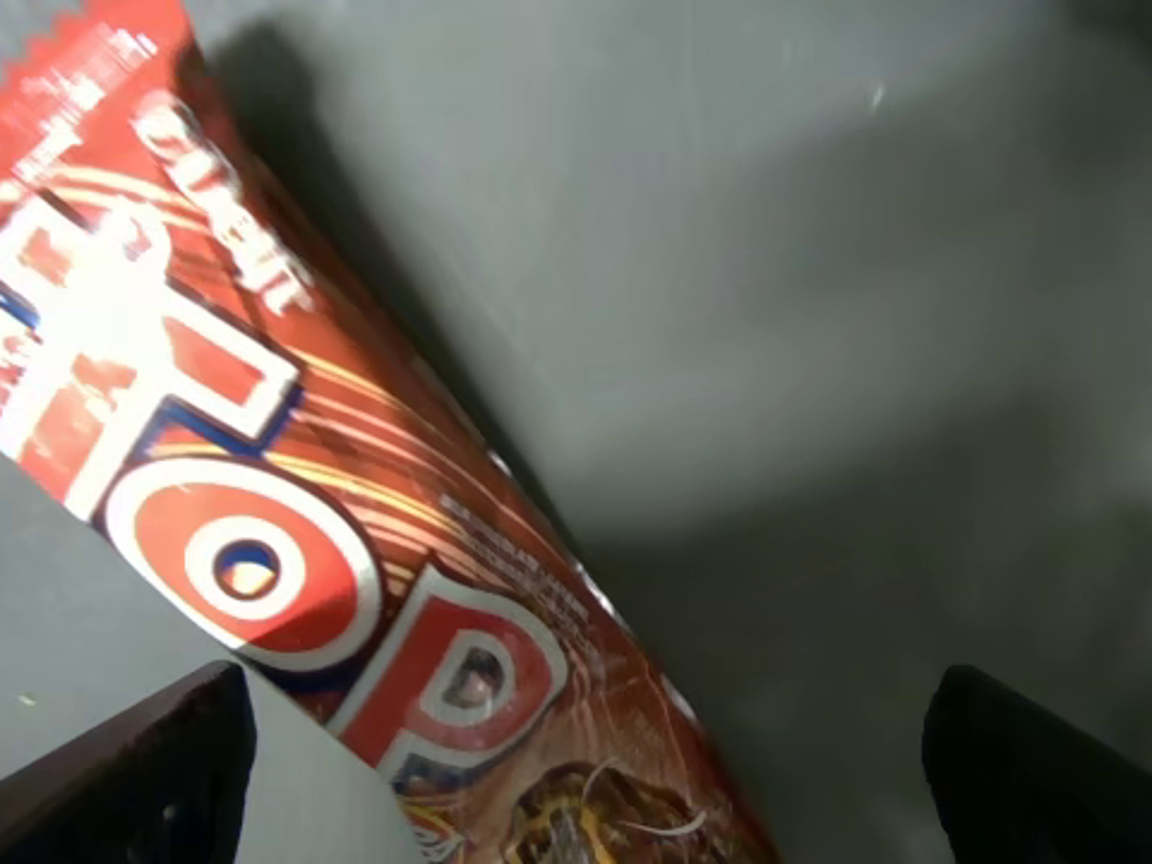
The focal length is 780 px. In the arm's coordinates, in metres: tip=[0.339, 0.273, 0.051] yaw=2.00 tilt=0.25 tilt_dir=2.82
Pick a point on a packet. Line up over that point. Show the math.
Packet: at (94, 277)
Going straight down, the gripper lands at: (569, 644)
Gap right in the image ≈ -0.053 m
Gap up in the image ≈ 0.052 m
Image right, in the arm's axes = (cos(yaw), sin(yaw)) = (cos(2.00), sin(2.00)) = (-0.416, 0.909)
Image up, in the arm's axes = (-sin(yaw), cos(yaw)) = (-0.909, -0.416)
Move = gap right · image right + gap up · image up = -0.053 · (-0.416, 0.909) + 0.052 · (-0.909, -0.416) = (-0.025, -0.070) m
Goal = tip + move = (0.339, 0.273) + (-0.025, -0.070) = (0.314, 0.203) m
Length of the move = √((-0.025)² + (-0.070)²) = 0.074 m
Lined up to begin with (within 0.02 m)? 0.074 ≥ 0.02, so no
